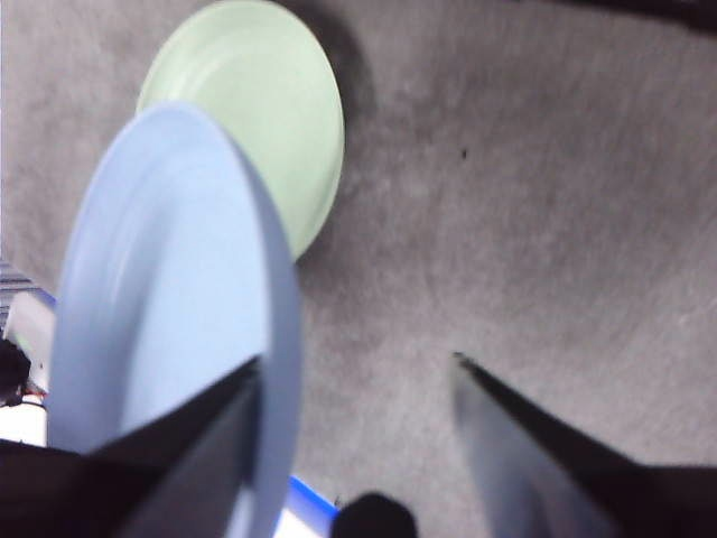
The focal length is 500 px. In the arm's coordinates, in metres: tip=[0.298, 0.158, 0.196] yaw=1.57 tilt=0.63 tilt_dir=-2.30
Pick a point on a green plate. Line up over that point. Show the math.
Green plate: at (242, 58)
Going straight down, the gripper lands at: (515, 323)
Error right in the image ≈ -0.197 m
Error up in the image ≈ 0.189 m
Image right, in the arm's axes = (cos(yaw), sin(yaw)) = (cos(1.57), sin(1.57)) = (0.001, 1.000)
Image up, in the arm's axes = (-sin(yaw), cos(yaw)) = (-1.000, 0.001)
Move = error right × image right + error up × image up = -0.197 × (0.001, 1.000) + 0.189 × (-1.000, 0.001) = (-0.189, -0.197) m
Target = tip + move = (0.298, 0.158) + (-0.189, -0.197) = (0.109, -0.039) m
Distance to move = √((-0.189)² + (-0.197)²) = 0.273 m
Lined up before moving (within 0.02 m)? 0.273 ≥ 0.02, so no
